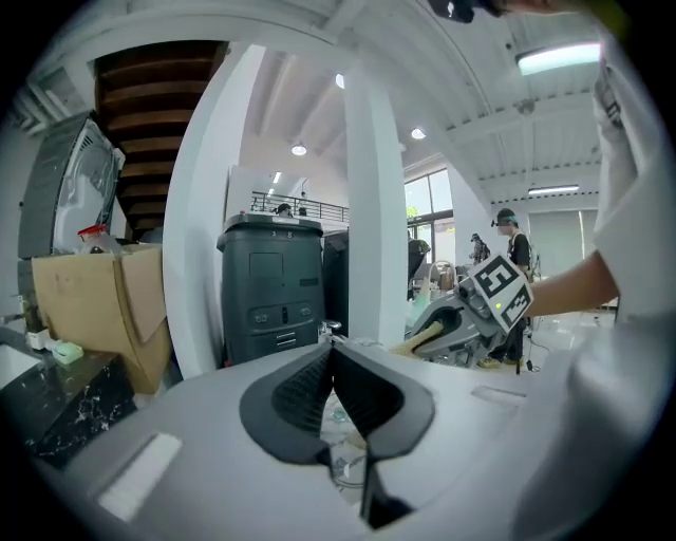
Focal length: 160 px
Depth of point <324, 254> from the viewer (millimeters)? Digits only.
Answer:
1286
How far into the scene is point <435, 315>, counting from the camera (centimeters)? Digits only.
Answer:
23.9
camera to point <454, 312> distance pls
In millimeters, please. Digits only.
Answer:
218
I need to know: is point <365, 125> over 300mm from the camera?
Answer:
yes
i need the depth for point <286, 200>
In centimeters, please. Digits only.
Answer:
578.3
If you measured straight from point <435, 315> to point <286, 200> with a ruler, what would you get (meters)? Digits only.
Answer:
6.505
